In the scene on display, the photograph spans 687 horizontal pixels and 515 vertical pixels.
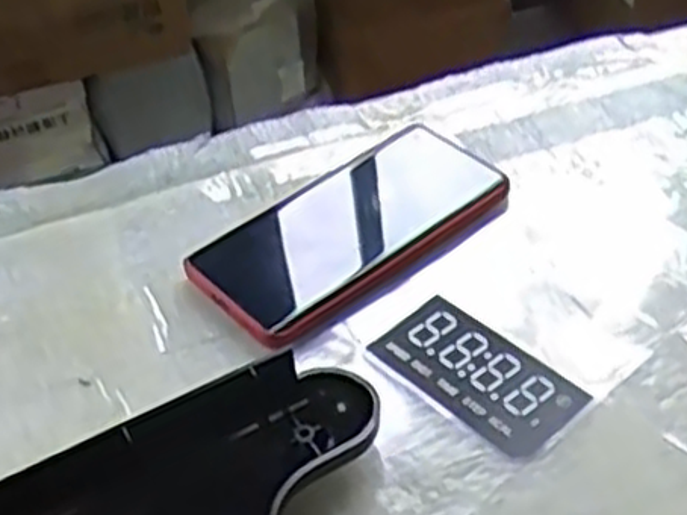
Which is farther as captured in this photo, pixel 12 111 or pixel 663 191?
pixel 12 111

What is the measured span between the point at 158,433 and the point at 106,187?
8.64 inches

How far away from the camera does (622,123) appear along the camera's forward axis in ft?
1.953

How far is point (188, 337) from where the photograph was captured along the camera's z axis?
18.69 inches

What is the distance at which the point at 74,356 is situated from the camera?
47.5 cm

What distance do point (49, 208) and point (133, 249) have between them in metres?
0.064

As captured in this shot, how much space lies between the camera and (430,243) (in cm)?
50.6

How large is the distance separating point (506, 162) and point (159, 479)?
27.6 cm

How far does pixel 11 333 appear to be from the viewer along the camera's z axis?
1.598 feet

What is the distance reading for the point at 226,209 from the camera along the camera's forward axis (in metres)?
0.528

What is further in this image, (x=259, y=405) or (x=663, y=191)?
(x=663, y=191)

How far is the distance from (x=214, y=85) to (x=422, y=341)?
1.490m

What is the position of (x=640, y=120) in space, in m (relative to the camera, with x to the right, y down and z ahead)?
(0.177, -0.082, 0.589)

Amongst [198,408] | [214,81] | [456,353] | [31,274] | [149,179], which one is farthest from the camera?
[214,81]

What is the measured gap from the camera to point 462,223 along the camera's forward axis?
0.516 m

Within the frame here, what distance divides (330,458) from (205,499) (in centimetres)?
5.1

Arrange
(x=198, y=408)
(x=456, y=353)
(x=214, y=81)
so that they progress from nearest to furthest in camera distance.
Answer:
(x=198, y=408)
(x=456, y=353)
(x=214, y=81)

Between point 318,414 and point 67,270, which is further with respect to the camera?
point 67,270

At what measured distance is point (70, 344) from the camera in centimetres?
48.1

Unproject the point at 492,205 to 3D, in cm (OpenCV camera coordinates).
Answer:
(7.9, -2.8, 52.8)

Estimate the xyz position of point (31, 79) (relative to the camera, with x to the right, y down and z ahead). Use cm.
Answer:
(-51.0, -29.1, 162.4)

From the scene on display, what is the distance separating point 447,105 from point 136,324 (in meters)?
0.248

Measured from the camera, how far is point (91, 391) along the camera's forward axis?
1.504 feet
